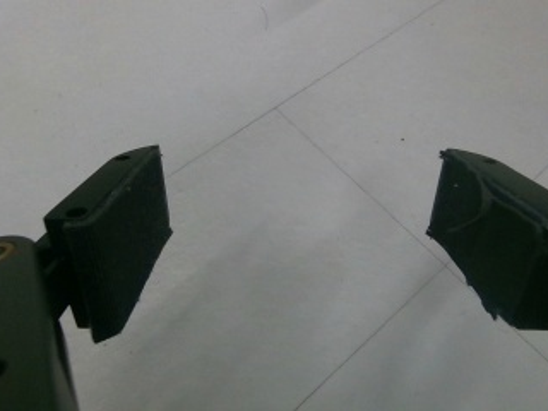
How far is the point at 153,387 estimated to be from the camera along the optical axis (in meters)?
0.111

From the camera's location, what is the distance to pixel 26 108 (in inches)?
6.48

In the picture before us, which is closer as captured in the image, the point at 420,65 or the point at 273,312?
the point at 273,312

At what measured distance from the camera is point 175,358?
0.375 ft

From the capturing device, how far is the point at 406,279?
0.410 ft

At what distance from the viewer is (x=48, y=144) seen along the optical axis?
0.155 m

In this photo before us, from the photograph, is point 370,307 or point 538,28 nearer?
point 370,307

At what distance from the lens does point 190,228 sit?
13.5cm

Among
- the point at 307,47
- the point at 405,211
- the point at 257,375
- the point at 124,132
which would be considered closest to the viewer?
the point at 257,375

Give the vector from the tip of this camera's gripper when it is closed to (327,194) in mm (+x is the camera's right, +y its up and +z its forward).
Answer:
(15, 0, 34)

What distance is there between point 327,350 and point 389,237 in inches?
1.78

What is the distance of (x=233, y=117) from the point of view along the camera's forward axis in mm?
160

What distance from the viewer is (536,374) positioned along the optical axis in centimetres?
11.1

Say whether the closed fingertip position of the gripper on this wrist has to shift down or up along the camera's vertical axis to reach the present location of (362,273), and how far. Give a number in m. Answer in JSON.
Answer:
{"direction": "down", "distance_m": 0.028}

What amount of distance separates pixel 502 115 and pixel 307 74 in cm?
8.6

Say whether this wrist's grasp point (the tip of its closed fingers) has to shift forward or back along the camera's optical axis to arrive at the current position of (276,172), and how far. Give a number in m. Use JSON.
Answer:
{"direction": "forward", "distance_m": 0.039}

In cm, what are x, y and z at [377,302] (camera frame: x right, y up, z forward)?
(3.4, -3.2, 12.2)

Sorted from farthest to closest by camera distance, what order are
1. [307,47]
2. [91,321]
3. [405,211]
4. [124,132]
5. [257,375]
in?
[307,47], [124,132], [405,211], [257,375], [91,321]

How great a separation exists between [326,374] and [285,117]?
0.332 ft

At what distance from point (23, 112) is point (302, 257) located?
0.139m

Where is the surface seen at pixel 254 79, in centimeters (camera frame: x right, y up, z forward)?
(-0.9, 5.8, 17.0)

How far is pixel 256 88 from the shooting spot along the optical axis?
6.61 inches

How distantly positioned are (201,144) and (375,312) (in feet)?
0.305

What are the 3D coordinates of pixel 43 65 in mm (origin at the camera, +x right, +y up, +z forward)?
(-110, 67, 178)

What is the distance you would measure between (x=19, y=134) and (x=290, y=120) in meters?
0.115

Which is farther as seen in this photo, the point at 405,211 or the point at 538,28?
the point at 538,28

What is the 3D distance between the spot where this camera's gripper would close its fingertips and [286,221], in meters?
0.030
